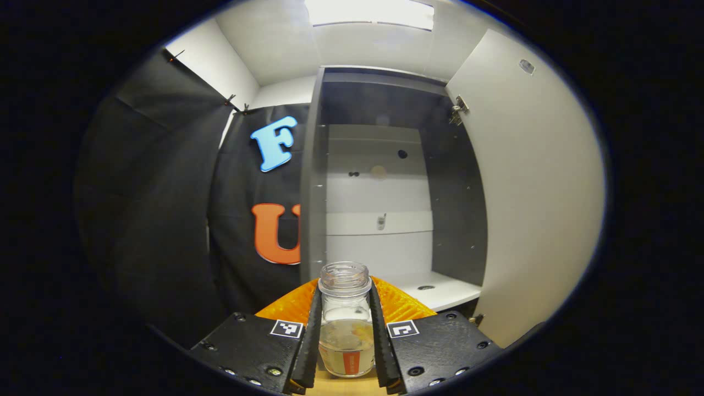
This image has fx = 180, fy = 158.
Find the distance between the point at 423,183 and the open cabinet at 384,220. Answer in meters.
about 0.205 meters

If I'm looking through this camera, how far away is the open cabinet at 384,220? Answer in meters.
about 0.535 meters

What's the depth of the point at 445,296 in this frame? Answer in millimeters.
about 285 millimeters

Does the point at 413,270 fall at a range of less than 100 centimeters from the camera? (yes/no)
yes

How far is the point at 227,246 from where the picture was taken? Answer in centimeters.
about 64.2 centimeters

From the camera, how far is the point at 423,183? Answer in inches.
about 22.5 inches

